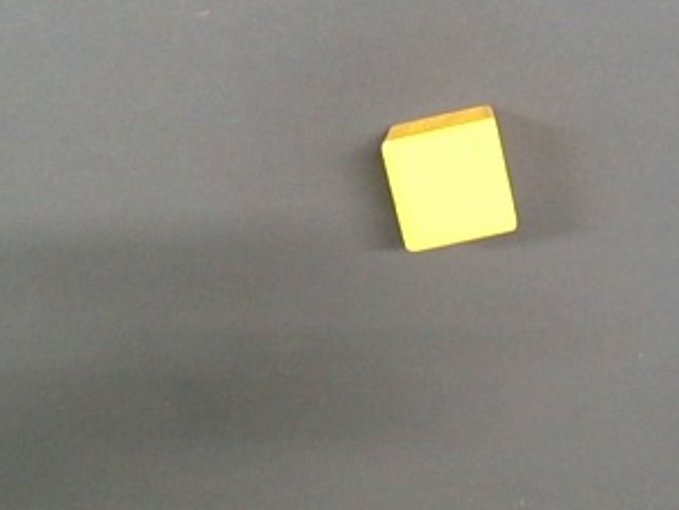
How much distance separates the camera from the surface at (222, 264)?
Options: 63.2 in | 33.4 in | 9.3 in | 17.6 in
17.6 in
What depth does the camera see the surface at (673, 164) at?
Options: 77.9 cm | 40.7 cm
40.7 cm
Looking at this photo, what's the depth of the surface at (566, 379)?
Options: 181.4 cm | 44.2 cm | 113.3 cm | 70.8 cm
44.2 cm
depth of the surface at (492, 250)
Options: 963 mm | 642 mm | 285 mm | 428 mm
428 mm
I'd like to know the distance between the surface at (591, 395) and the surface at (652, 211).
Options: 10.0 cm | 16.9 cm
10.0 cm
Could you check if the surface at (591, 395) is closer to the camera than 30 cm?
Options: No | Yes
No
